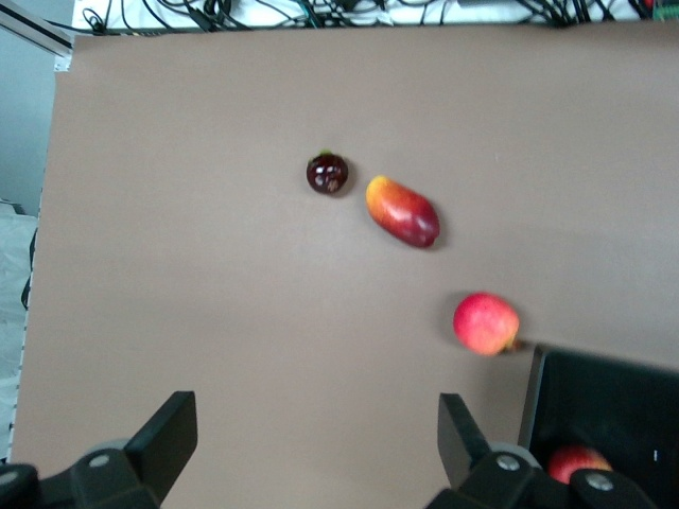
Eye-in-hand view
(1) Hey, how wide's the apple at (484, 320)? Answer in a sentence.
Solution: The apple at (484, 320) has a width of 7.7 cm.
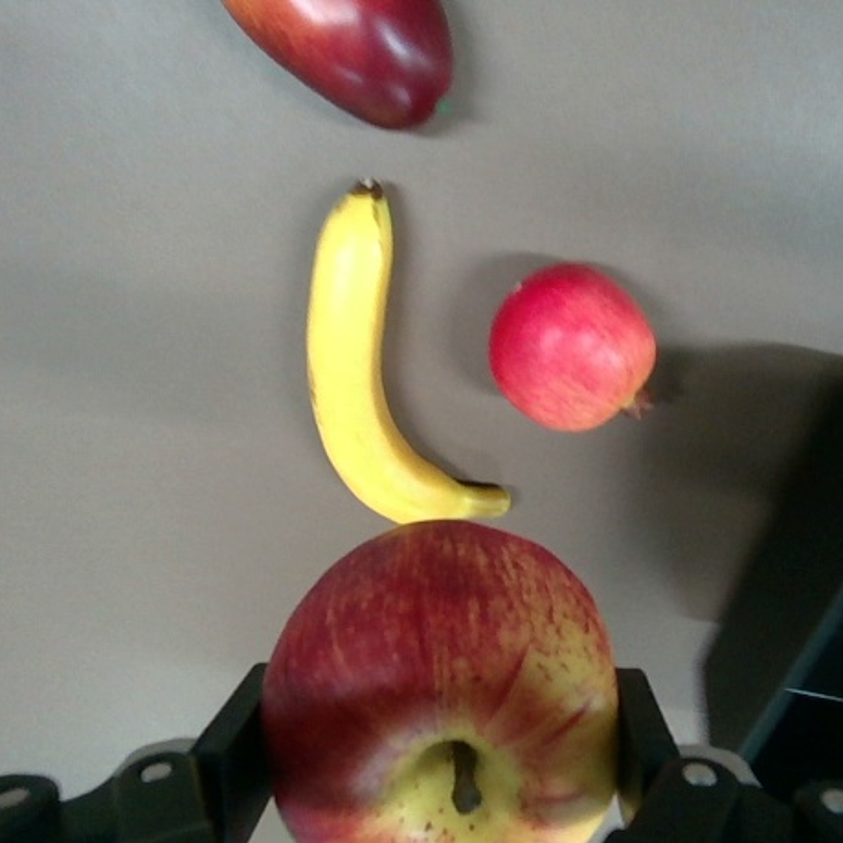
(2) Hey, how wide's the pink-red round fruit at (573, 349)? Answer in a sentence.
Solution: The pink-red round fruit at (573, 349) has a width of 7.4 cm.
